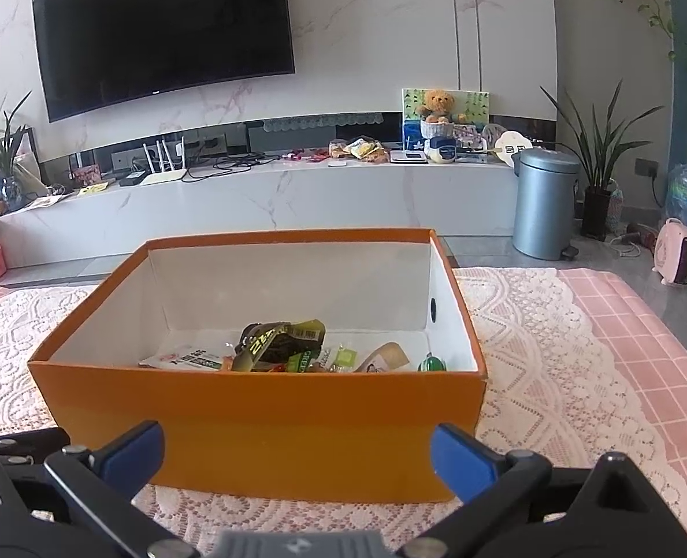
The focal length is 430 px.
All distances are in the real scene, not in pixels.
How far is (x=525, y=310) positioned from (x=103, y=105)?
1926 millimetres

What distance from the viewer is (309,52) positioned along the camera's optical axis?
1.662 metres

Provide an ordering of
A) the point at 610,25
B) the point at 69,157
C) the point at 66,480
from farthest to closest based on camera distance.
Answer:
the point at 69,157, the point at 610,25, the point at 66,480

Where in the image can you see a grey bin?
(545, 200)

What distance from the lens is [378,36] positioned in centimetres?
163.3

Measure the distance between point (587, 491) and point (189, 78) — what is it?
1.919 m

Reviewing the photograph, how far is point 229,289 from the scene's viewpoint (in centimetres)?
43.4

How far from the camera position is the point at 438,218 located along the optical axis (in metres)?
1.742

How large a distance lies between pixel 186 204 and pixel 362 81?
91.6 centimetres

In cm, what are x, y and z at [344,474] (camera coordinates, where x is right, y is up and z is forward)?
(0.2, -12.1, 25.1)

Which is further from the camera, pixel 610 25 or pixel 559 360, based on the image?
pixel 610 25

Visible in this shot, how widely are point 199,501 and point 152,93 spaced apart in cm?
183.5

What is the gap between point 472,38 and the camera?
1623 mm

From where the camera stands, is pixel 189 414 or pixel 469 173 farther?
pixel 469 173

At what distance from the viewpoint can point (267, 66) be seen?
160.8cm

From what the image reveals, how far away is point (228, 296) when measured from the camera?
0.438 m

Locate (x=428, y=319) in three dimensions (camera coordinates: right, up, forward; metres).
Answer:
(0.087, -0.040, 0.436)

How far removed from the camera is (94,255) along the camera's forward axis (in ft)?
5.929
